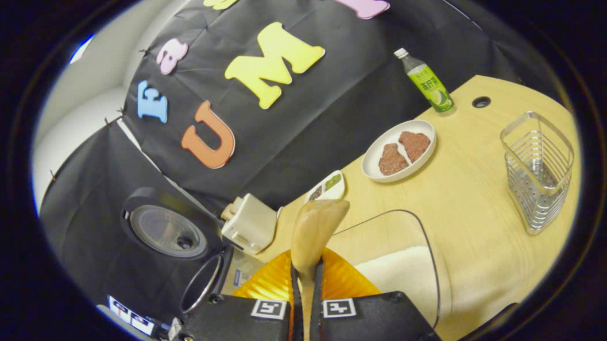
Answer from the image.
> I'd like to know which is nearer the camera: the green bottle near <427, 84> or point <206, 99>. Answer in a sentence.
In the depth comparison of the green bottle near <427, 84> and point <206, 99>, the closer one is the green bottle near <427, 84>.
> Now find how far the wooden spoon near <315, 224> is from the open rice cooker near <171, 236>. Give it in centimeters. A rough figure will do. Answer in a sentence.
The 3D distance between the open rice cooker near <171, 236> and the wooden spoon near <315, 224> comes to 39 centimeters.
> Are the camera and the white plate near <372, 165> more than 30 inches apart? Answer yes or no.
No.
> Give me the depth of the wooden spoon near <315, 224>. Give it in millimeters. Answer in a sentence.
From the lens, the wooden spoon near <315, 224> is about 96 millimeters away.
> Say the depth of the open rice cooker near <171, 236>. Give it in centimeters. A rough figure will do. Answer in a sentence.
Along the camera's viewing axis, the open rice cooker near <171, 236> is 30 centimeters out.
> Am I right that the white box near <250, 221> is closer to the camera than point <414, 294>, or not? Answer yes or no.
No.
